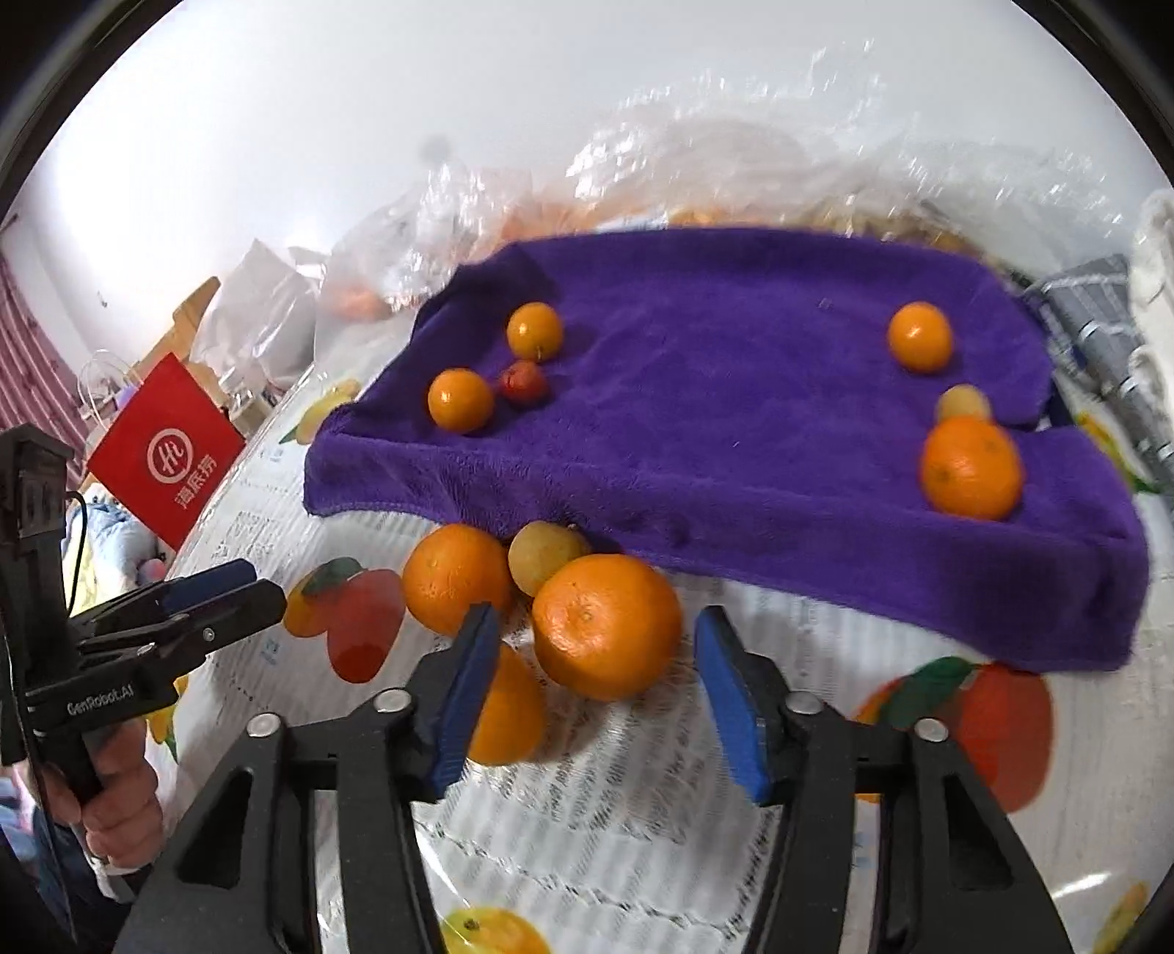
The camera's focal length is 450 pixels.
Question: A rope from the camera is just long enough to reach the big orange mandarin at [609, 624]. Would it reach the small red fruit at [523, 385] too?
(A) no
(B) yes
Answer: (A)

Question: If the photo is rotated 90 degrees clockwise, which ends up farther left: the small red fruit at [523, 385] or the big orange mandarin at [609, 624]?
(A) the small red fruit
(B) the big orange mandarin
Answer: (B)

